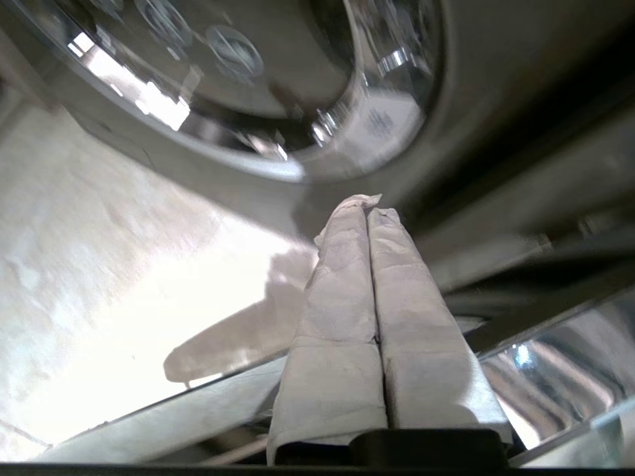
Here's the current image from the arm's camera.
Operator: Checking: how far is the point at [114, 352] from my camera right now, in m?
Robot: 0.86 metres
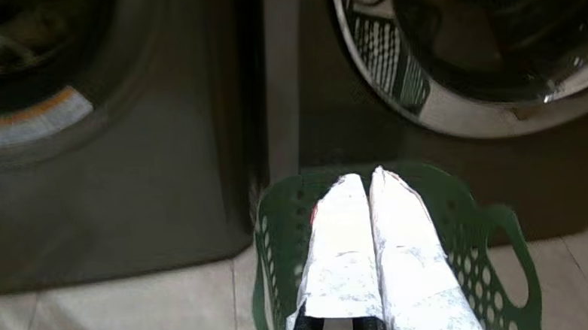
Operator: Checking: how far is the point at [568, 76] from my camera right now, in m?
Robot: 0.68 metres
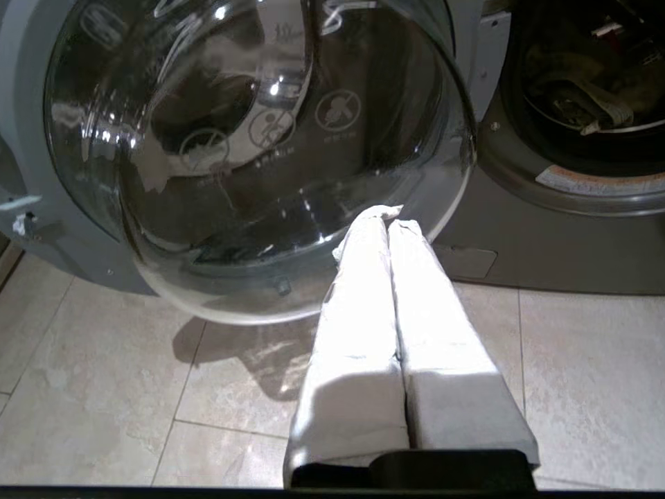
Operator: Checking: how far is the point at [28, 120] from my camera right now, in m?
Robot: 0.36 metres
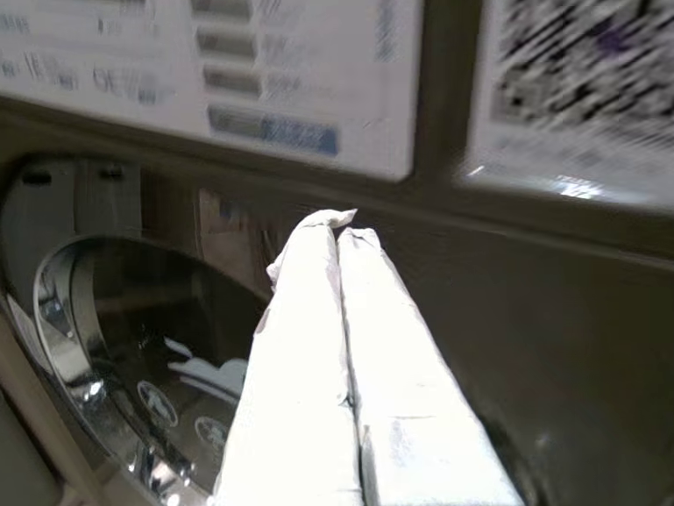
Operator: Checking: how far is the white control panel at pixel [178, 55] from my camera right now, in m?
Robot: 0.25 metres
